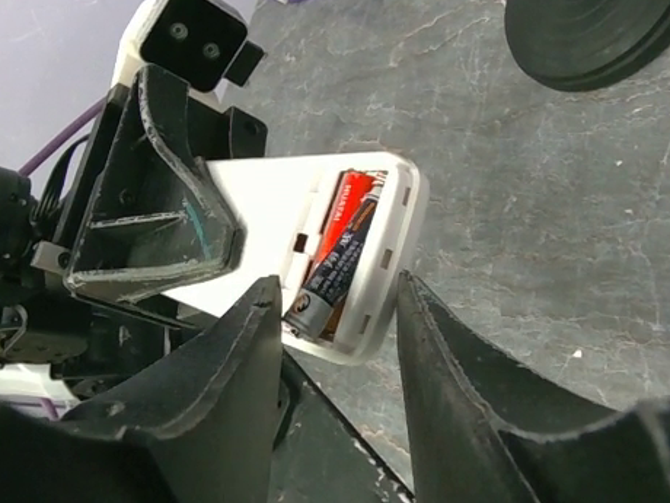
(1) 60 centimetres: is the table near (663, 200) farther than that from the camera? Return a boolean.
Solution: false
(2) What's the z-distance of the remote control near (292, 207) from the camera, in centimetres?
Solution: 18.1
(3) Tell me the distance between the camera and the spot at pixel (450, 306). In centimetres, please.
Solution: 38.1
